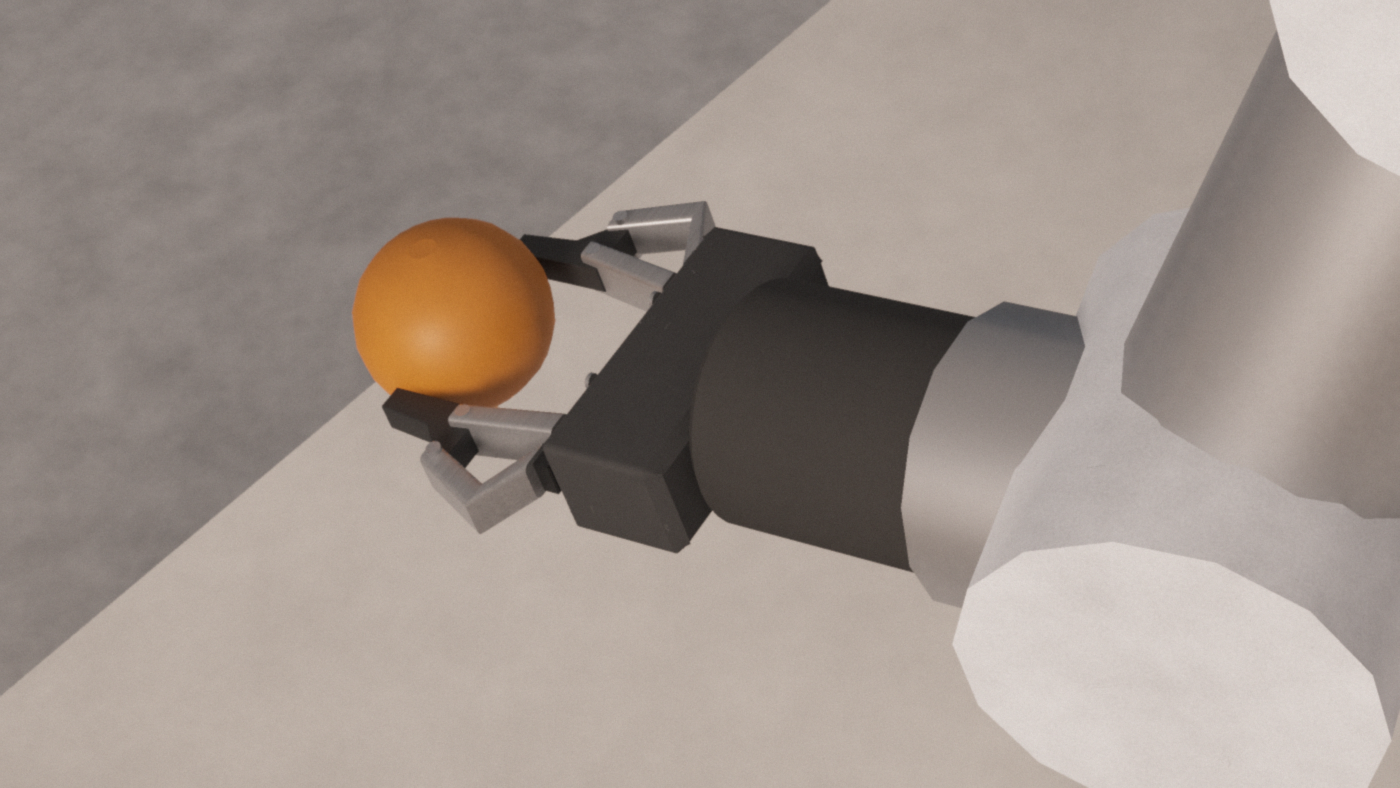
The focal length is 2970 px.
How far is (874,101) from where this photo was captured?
134.9 centimetres

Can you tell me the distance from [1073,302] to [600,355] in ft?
0.659

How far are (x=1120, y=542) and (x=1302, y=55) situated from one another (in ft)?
0.409

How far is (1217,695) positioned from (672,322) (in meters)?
0.203

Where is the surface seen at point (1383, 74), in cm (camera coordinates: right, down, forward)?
(14.0, -6.5, 60.8)

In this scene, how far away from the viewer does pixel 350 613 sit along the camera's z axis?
118.4 cm

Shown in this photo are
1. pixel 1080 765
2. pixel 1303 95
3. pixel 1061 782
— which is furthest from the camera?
pixel 1061 782

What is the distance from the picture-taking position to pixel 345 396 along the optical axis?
2.532 m

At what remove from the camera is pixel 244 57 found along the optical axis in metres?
2.861

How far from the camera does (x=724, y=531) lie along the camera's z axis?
118.7 cm

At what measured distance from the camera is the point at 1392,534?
0.698 m

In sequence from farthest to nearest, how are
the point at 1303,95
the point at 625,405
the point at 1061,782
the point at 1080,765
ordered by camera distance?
the point at 1061,782 → the point at 625,405 → the point at 1080,765 → the point at 1303,95

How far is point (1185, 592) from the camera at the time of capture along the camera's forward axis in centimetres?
68.0

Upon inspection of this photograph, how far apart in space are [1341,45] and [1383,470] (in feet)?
0.392

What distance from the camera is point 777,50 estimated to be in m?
1.382

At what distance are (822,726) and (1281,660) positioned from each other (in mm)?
444

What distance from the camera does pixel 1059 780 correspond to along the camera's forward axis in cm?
108.5

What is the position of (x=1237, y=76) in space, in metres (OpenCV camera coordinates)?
(0.240, -0.142, 1.328)

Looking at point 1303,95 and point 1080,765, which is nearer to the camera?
point 1303,95

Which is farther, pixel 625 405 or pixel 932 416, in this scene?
pixel 625 405

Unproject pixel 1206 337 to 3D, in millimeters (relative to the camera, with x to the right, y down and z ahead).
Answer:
(116, -13, 680)

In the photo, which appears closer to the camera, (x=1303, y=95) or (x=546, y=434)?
(x=1303, y=95)

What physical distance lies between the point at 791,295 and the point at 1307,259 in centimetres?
18.3
